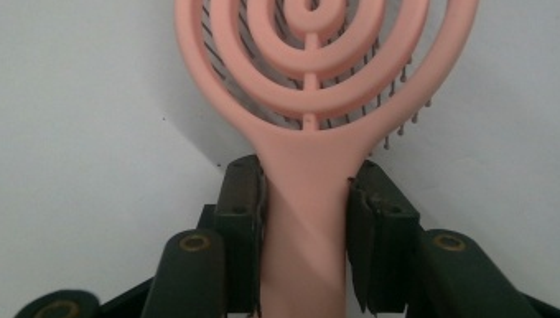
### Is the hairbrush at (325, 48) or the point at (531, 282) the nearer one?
hairbrush at (325, 48)

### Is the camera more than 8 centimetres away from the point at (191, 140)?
yes

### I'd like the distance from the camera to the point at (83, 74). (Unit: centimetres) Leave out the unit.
12

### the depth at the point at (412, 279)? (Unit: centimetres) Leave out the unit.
7

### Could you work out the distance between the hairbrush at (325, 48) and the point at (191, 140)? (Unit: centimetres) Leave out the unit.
5

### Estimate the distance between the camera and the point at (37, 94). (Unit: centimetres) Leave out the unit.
12

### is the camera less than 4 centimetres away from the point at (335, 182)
no

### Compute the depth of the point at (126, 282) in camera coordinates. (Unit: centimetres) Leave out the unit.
11

